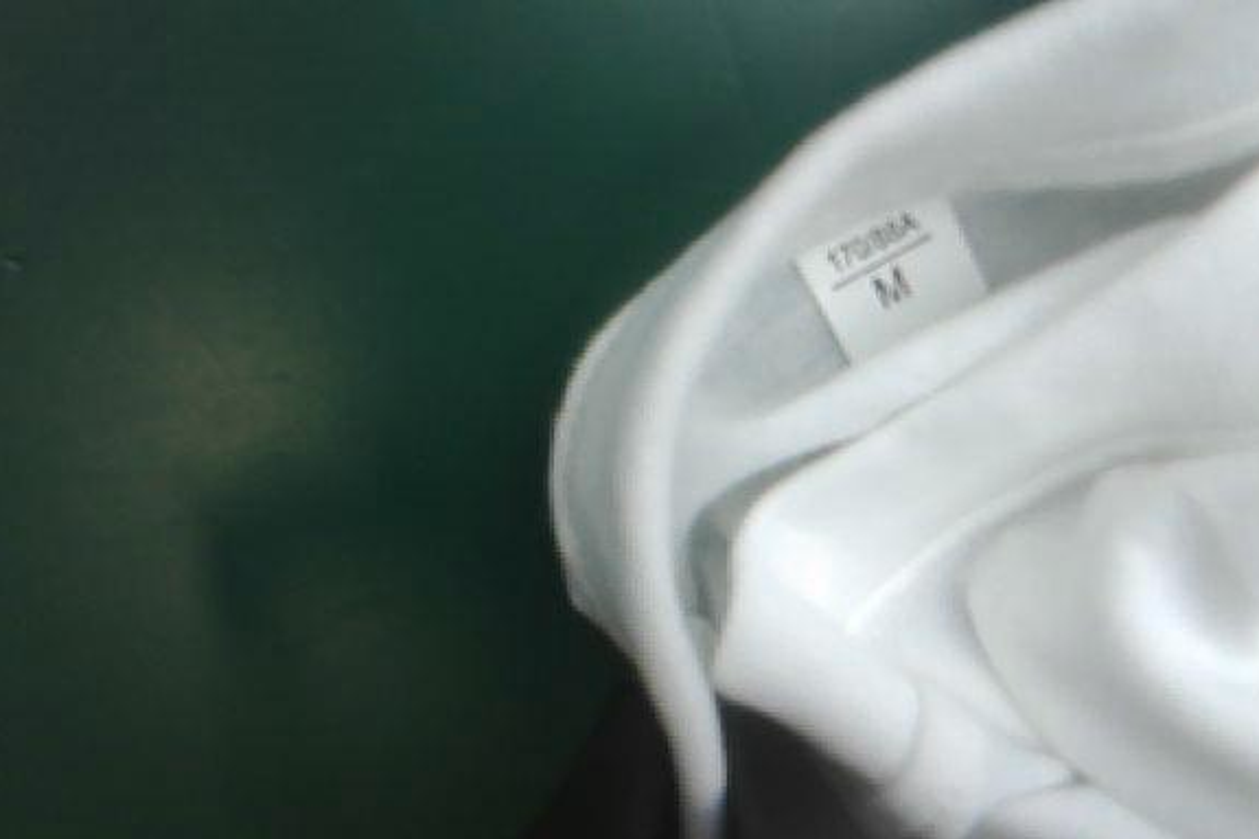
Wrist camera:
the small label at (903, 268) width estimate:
1.5 centimeters
